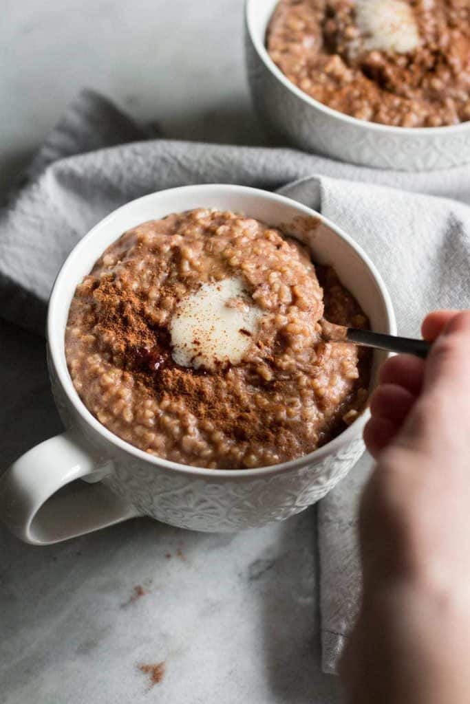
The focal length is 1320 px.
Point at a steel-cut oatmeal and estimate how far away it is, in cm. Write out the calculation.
Pixel: (215, 342)
Opposite edges: (71, 302), (365, 388)
Apparent size = √((365 - 71)² + (388 - 302)²) = 306 px
Actual size ≈ 10.4 cm
Distance = focal length · actual size / apparent size = 1320 · 10.4 / 306 = 44.9 cm
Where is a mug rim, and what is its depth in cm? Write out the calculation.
Pixel: (168, 463)
Opposite edges: (49, 342), (393, 333)
Apparent size = √((393 - 49)² + (342 - 333)²) = 344 px
Actual size ≈ 11.3 cm
Distance = focal length · actual size / apparent size = 1320 · 11.3 / 344 = 43.4 cm
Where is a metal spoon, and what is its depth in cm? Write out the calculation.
Pixel: (374, 339)
Opposite edges: (321, 329), (429, 350)
Apparent size = √((429 - 321)² + (350 - 329)²) = 110 px
Actual size ≈ 3.6 cm
Distance = focal length · actual size / apparent size = 1320 · 3.6 / 110 = 43.2 cm
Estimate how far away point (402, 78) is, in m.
0.563
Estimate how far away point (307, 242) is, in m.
0.491
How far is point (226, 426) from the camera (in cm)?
43.6
